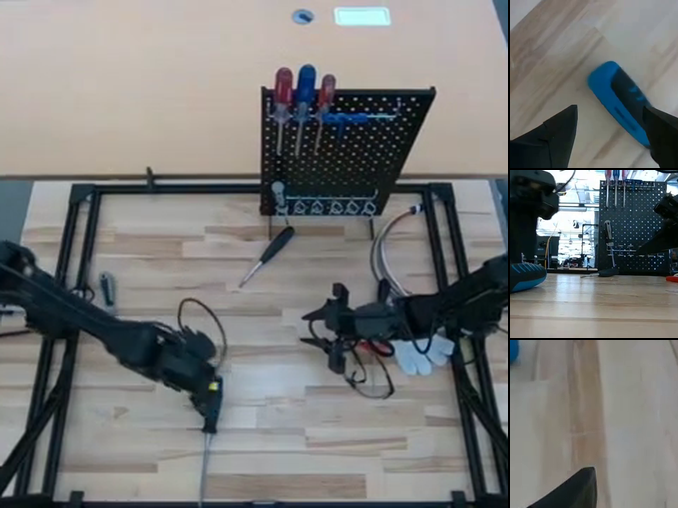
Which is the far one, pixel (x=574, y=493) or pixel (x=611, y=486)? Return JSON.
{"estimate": "pixel (x=611, y=486)"}
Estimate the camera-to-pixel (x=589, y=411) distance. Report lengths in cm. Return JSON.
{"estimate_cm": 23.3}
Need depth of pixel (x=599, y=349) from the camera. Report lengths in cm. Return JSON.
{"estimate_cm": 29.1}
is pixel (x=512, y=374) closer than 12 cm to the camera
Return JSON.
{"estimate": false}
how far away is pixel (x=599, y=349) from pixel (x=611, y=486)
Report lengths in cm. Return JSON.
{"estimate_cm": 15.2}
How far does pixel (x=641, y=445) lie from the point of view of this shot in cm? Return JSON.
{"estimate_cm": 20.5}
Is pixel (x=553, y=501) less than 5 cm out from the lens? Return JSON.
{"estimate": false}
